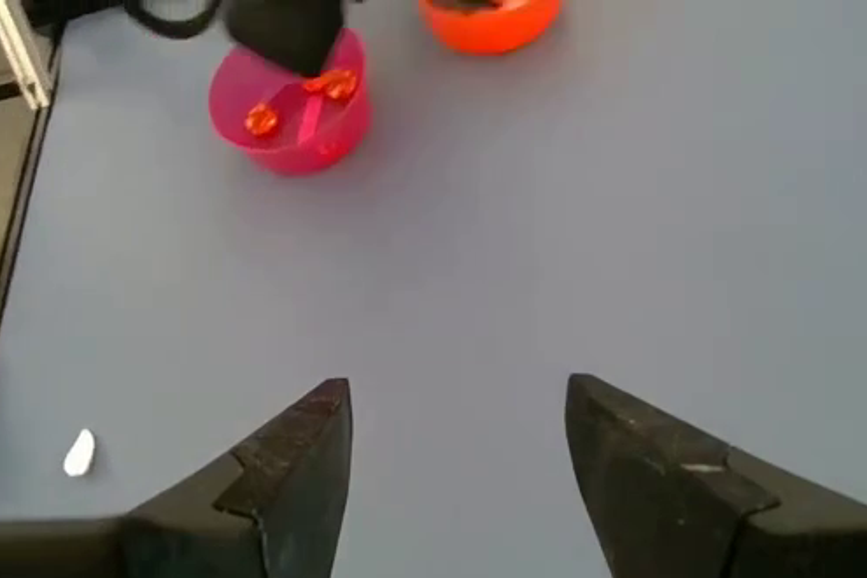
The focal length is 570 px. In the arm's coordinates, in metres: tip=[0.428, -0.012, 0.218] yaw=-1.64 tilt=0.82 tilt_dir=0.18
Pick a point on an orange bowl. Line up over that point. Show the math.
Orange bowl: at (484, 32)
Spot straight below the gripper: (521, 513)
Error right in the picture: about 0.005 m (measured in the arm's xy plane; from this camera angle, the point appears left of the landing spot)
Error up in the picture: about 0.305 m
Picture right, in the arm's axes = (cos(yaw), sin(yaw)) = (cos(-1.64), sin(-1.64)) = (-0.069, -0.998)
Picture up, in the arm's axes = (-sin(yaw), cos(yaw)) = (0.998, -0.069)
Move = error right * picture right + error up * picture up = 0.005 * (-0.069, -0.998) + 0.305 * (0.998, -0.069) = (0.304, -0.026) m
Target = tip + move = (0.428, -0.012) + (0.304, -0.026) = (0.732, -0.038) m
Distance to move = sqrt(0.304^2 + (-0.026)^2) = 0.305 m
Lined up before moving (within 0.02 m)? 0.305 >= 0.02, so no
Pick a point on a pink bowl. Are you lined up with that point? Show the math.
Pink bowl: at (328, 142)
Spot straight below the gripper: (521, 513)
Error right in the picture: about -0.105 m
Error up in the picture: about 0.235 m
Picture right, in the arm's axes = (cos(yaw), sin(yaw)) = (cos(-1.64), sin(-1.64)) = (-0.069, -0.998)
Picture up, in the arm's axes = (-sin(yaw), cos(yaw)) = (0.998, -0.069)
Move = error right * picture right + error up * picture up = -0.105 * (-0.069, -0.998) + 0.235 * (0.998, -0.069) = (0.242, 0.089) m
Target = tip + move = (0.428, -0.012) + (0.242, 0.089) = (0.670, 0.077) m
Distance to move = sqrt(0.242^2 + 0.089^2) = 0.258 m
Lined up (within 0.02 m)? 0.258 >= 0.02, so no
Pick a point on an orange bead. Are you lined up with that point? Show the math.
Orange bead: at (261, 121)
Spot straight below the gripper: (521, 513)
Error right in the picture: about -0.167 m
Error up in the picture: about 0.283 m
Picture right, in the arm's axes = (cos(yaw), sin(yaw)) = (cos(-1.64), sin(-1.64)) = (-0.069, -0.998)
Picture up, in the arm's axes = (-sin(yaw), cos(yaw)) = (0.998, -0.069)
Move = error right * picture right + error up * picture up = -0.167 * (-0.069, -0.998) + 0.283 * (0.998, -0.069) = (0.294, 0.147) m
Target = tip + move = (0.428, -0.012) + (0.294, 0.147) = (0.722, 0.135) m
Distance to move = sqrt(0.294^2 + 0.147^2) = 0.329 m
Lined up (within 0.02 m)? 0.329 >= 0.02, so no
